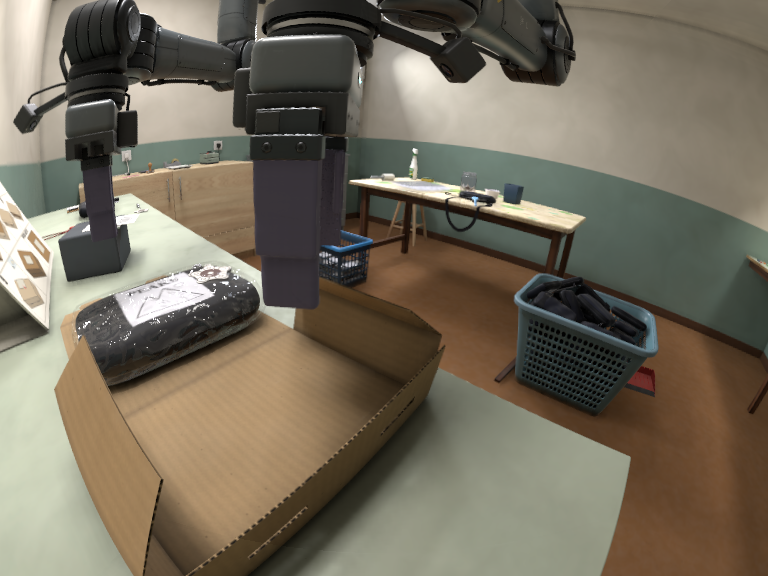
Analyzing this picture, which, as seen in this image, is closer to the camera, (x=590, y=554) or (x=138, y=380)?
(x=590, y=554)

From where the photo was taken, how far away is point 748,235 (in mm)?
1560

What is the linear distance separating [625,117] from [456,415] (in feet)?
10.03

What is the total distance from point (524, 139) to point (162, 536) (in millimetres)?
3312

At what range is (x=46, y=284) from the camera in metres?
0.34

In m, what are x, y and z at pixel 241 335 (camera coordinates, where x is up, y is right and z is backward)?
(-0.049, -0.146, -0.323)

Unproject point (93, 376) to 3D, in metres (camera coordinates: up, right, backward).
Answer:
(-0.047, -0.153, -0.127)

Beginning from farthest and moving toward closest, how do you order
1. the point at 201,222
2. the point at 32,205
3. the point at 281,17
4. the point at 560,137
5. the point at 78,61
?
the point at 560,137 > the point at 201,222 > the point at 32,205 > the point at 78,61 > the point at 281,17

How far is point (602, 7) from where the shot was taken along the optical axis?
1739 mm

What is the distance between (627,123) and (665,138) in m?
0.35

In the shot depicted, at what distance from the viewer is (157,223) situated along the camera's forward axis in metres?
0.72

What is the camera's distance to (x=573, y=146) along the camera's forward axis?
2441 mm

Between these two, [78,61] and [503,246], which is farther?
[503,246]

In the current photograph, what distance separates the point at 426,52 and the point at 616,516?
1.067ft

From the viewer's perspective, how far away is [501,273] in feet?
9.40

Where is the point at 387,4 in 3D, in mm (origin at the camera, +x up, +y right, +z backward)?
(187, 2, -168)

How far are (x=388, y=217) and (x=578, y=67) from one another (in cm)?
270.3

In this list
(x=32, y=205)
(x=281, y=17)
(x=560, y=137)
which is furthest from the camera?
(x=560, y=137)

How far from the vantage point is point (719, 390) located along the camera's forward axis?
1.33 meters

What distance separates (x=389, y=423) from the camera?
20.3cm

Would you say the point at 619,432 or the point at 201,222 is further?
the point at 201,222

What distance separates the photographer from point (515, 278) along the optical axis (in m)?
2.78

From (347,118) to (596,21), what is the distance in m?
3.37
